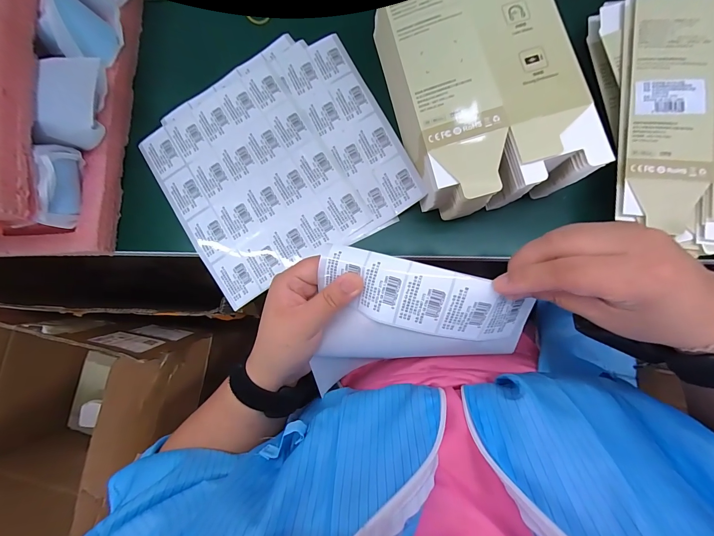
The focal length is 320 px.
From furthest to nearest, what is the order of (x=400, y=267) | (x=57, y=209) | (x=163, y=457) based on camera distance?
(x=57, y=209)
(x=163, y=457)
(x=400, y=267)

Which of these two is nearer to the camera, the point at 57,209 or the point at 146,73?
the point at 57,209

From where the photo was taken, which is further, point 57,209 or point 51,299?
point 51,299

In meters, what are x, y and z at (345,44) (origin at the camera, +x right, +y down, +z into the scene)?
(-0.012, -0.236, 0.339)

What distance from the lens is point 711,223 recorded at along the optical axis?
9.85 inches

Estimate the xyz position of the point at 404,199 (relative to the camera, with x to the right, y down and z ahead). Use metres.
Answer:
(0.045, -0.065, 0.304)

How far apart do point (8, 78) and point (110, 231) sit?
0.135 meters

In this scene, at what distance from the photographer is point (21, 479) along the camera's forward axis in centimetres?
78.0

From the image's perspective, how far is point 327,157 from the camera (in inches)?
12.84

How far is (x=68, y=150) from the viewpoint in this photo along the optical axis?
0.972ft

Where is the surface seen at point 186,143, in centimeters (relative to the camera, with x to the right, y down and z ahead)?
(-18.0, -13.2, 33.9)

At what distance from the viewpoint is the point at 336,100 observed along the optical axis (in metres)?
0.332

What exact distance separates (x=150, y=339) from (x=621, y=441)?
71.6 centimetres

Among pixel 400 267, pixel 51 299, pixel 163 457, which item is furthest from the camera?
pixel 51 299

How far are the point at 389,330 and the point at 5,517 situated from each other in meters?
1.097

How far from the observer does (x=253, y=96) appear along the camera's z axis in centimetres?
34.0

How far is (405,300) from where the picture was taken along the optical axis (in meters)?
0.233

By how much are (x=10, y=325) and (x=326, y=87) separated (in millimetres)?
680

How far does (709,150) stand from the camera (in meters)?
0.255

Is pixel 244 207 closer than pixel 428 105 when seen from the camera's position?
No

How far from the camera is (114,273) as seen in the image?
91.6cm

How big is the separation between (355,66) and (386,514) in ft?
1.225

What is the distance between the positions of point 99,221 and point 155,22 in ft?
0.817
